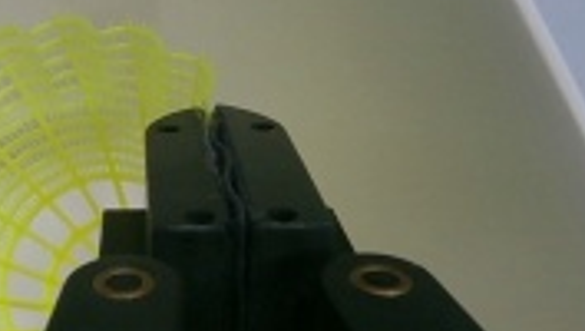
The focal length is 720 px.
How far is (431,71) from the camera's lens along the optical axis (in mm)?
127

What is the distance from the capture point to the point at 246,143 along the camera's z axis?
107mm

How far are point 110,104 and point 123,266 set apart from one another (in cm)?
9.1

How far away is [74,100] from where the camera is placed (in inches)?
6.38

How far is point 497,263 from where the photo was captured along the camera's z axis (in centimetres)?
13.6

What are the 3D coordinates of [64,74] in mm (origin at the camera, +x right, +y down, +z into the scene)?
(-52, -21, 160)

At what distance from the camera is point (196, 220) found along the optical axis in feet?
0.290

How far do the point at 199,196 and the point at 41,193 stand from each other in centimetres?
8.3

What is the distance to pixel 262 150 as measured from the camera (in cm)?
10.5

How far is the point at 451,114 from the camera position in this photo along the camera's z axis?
0.420 ft

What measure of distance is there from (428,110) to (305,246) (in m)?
0.053

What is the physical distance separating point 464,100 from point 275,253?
53 millimetres

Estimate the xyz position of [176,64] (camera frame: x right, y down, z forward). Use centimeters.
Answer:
(-2.7, -2.3, 16.3)

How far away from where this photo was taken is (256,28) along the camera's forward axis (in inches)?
6.21

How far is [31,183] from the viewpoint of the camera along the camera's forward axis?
6.29 inches

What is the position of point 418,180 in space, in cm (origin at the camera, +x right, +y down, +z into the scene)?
(2.3, 0.3, 14.1)

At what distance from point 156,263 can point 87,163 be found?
0.092m
